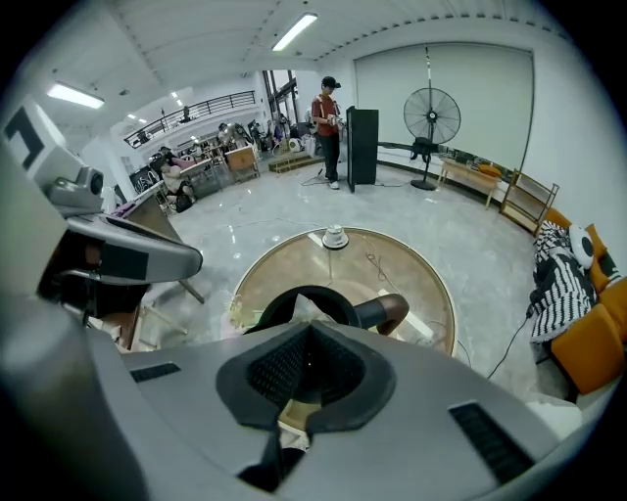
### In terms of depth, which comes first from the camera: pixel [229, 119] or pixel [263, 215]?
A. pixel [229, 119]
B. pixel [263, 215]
B

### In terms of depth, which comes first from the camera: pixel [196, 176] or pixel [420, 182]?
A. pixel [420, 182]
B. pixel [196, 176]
A

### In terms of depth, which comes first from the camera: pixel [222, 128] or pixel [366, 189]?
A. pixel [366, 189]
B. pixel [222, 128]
A

